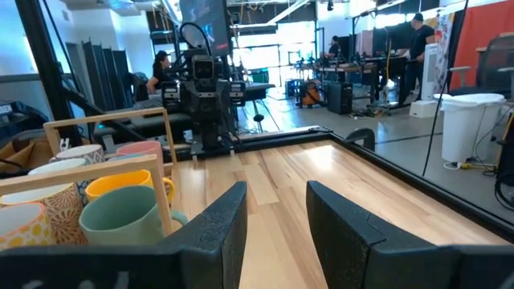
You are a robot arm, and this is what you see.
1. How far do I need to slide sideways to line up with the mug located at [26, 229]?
Roughly 25.3 centimetres left.
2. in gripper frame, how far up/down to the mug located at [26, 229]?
Move 12.3 centimetres down.
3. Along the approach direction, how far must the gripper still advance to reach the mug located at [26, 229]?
12.9 centimetres.
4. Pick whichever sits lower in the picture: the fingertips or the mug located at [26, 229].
The mug located at [26, 229] is lower in the picture.
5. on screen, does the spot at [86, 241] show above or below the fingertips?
In the frame, the spot at [86, 241] is below the fingertips.
